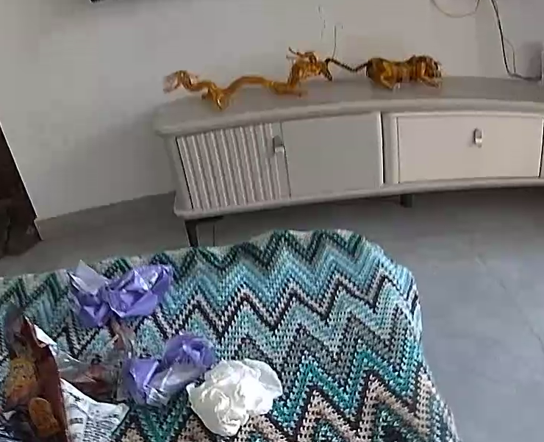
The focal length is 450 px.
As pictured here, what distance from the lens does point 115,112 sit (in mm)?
1430

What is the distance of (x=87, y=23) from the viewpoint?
127.9cm

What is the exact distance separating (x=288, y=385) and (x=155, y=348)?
0.388 ft

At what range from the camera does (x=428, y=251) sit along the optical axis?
1.303 m

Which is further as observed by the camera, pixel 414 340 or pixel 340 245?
pixel 340 245

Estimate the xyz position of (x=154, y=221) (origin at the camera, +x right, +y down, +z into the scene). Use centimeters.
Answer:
(-42.2, -0.4, 161.2)

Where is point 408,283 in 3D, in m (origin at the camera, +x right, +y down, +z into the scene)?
(0.133, 0.054, 0.422)

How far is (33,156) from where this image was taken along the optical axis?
147.8 centimetres

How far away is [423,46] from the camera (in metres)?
1.451

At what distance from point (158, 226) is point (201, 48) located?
639mm

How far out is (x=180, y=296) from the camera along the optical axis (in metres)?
0.409

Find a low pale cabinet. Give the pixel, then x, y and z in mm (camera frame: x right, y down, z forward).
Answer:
[397,148], at (380, -226, 1320)

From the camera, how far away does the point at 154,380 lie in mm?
288

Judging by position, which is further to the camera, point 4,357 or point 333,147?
point 333,147

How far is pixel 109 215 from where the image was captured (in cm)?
160.5

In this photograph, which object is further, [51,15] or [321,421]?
[51,15]

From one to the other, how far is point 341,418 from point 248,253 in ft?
0.708

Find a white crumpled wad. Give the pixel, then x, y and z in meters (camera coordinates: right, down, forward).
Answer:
[235, 395], at (-0.021, 0.108, 0.266)

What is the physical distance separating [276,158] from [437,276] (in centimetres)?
54.8
